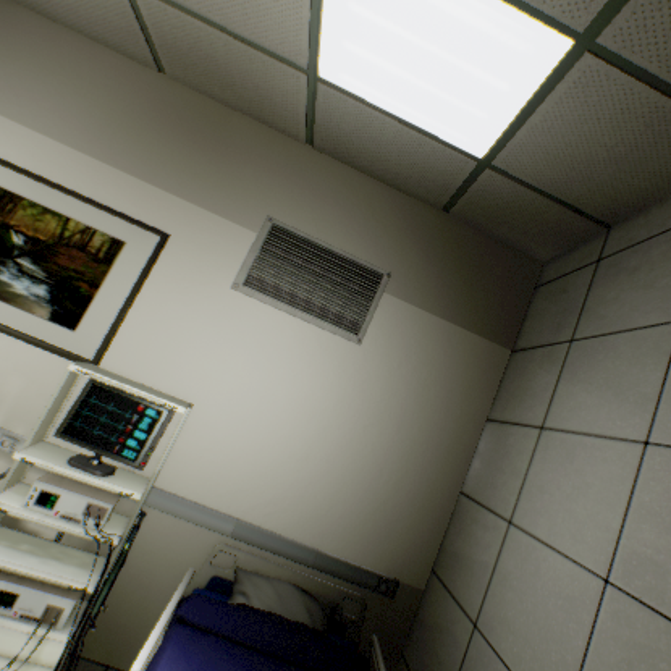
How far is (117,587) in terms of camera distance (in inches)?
122

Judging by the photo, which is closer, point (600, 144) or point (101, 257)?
point (600, 144)

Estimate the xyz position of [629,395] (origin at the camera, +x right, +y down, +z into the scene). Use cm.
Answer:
(118, 24, 193)

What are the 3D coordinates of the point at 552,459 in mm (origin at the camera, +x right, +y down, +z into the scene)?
(1019, 577, 2321)

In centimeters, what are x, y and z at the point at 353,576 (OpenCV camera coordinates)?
(13, 141, 314)

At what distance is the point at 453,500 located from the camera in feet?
10.7

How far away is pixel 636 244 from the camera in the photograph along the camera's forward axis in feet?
7.65

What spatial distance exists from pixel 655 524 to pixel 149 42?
138 inches

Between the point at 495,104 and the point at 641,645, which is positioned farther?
the point at 495,104

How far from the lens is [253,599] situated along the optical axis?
282 centimetres

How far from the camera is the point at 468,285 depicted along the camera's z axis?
3419 mm

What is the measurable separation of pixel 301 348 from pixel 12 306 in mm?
1624

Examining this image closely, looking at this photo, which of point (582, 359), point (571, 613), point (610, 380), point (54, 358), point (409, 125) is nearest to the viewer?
point (571, 613)

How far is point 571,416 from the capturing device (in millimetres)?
2302

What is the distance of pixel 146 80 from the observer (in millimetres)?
3413

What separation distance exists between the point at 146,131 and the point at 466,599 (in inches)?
129

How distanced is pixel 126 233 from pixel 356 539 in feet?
7.56

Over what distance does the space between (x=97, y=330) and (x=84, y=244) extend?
20.4 inches

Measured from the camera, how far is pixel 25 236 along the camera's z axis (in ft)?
10.7

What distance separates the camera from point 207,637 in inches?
97.6

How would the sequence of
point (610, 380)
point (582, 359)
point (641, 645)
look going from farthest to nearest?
1. point (582, 359)
2. point (610, 380)
3. point (641, 645)

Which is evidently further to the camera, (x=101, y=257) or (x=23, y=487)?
(x=101, y=257)

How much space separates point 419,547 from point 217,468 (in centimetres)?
132
